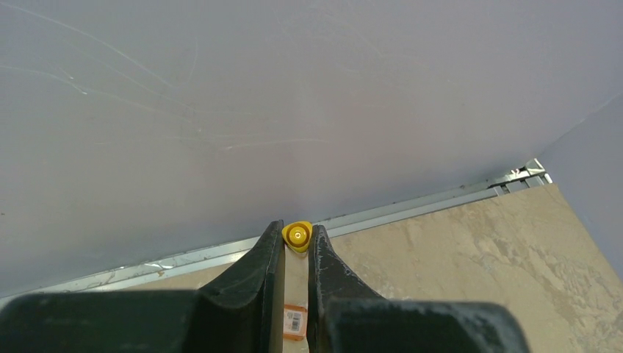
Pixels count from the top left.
Can you tell if pixel (x=29, y=41) is more than 20 cm away from the camera?
no
Tell me the distance between the camera and pixel (x=79, y=217).
approx. 22.6 cm
For pixel (x=571, y=174) and pixel (x=210, y=254), which is farther from the camera?
pixel (x=571, y=174)
